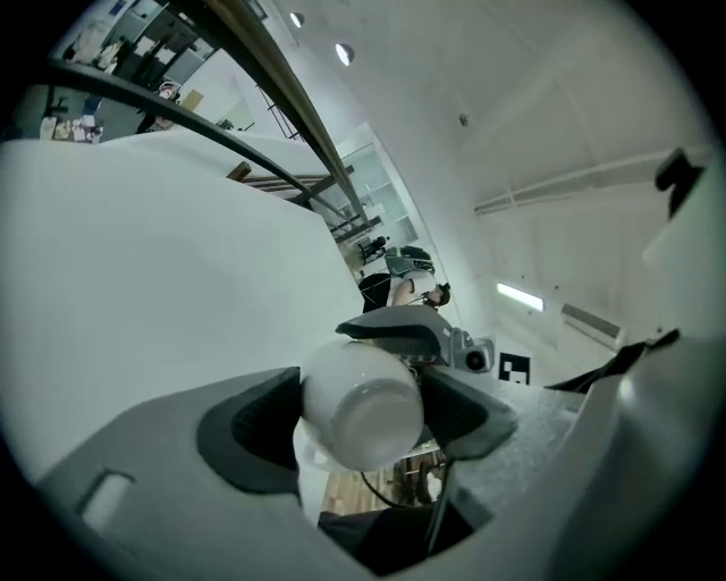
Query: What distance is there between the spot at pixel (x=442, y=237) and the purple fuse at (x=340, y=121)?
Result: not in the image
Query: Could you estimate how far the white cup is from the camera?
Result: 0.06 m
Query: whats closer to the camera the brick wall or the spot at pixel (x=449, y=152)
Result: no brick wall in this image
